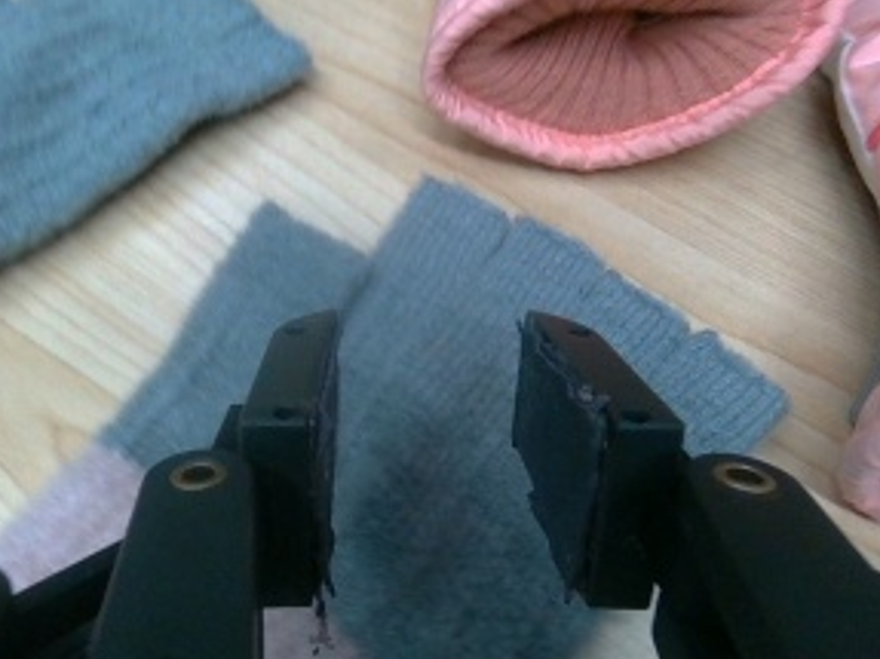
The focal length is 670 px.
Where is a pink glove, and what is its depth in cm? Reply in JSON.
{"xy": [596, 68], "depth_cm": 16.7}
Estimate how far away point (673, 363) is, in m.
0.13
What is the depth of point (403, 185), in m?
0.17
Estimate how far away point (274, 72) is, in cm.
18.0
